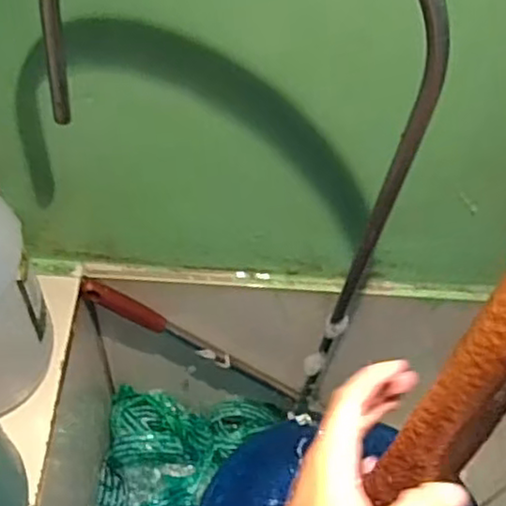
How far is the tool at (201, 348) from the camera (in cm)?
77.8
